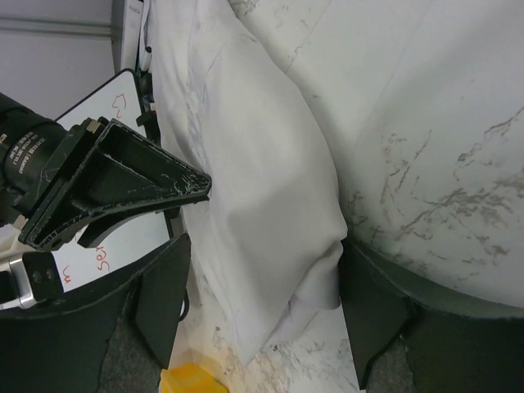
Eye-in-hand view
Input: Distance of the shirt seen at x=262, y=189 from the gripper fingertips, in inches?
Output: roughly 0.9 inches
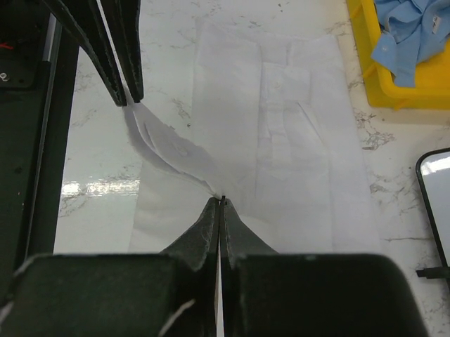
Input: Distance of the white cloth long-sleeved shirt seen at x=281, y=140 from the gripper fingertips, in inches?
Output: roughly 10.4 inches
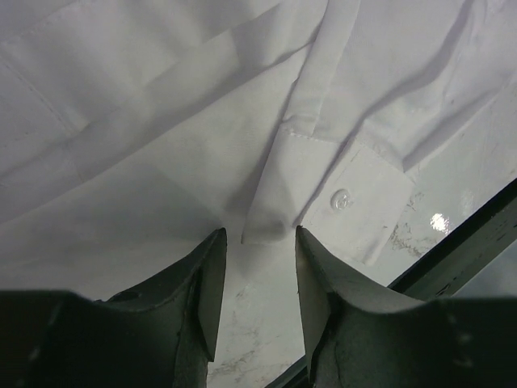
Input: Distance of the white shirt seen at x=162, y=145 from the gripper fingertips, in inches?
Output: roughly 2.4 inches
